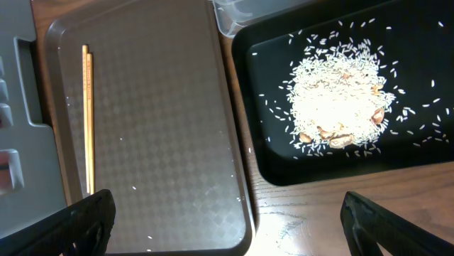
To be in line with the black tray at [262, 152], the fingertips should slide 0.047 m to the right.
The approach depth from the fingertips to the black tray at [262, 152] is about 0.185 m.
